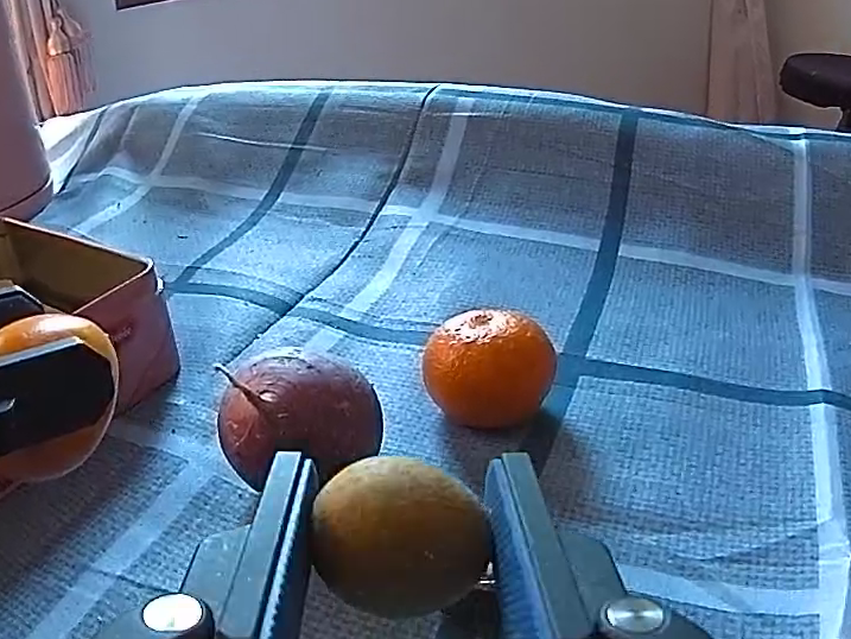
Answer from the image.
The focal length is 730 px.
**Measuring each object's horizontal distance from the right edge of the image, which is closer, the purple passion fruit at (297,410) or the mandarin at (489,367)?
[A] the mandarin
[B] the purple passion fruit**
A

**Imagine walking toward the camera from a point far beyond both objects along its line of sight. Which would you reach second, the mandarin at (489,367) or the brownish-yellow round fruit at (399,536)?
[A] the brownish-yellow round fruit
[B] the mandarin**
A

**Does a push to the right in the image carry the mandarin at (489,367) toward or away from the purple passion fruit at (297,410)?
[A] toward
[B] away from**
B

